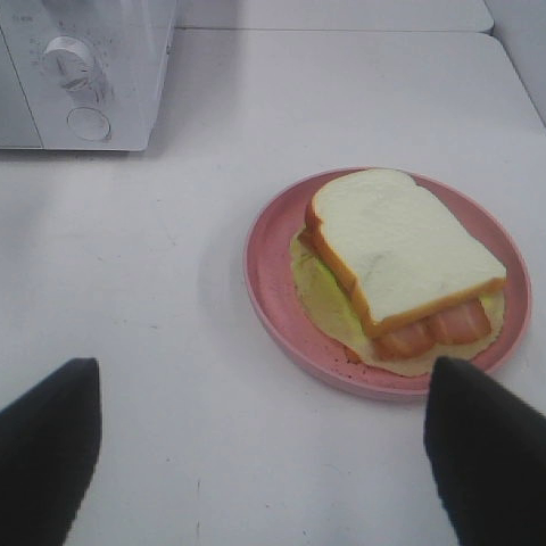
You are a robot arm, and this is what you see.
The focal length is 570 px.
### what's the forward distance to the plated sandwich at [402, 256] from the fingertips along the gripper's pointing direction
Still 26.5 cm.

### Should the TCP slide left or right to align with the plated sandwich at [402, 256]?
Right for the plated sandwich at [402, 256].

